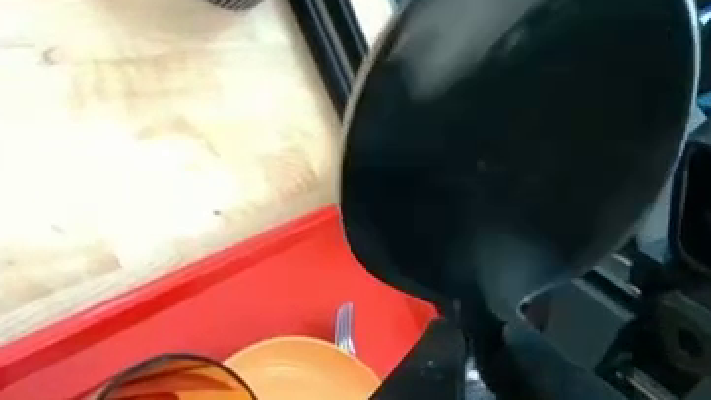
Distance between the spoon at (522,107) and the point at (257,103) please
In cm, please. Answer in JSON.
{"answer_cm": 49.1}
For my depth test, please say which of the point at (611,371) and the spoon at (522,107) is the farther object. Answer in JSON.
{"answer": "point at (611,371)"}
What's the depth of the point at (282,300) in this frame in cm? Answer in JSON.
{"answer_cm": 52.0}
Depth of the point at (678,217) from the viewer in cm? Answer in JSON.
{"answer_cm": 16.4}
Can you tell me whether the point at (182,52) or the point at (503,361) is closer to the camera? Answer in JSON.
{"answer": "point at (503,361)"}
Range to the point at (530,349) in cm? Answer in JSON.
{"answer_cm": 8.8}
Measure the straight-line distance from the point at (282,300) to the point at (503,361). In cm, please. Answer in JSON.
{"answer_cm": 44.2}
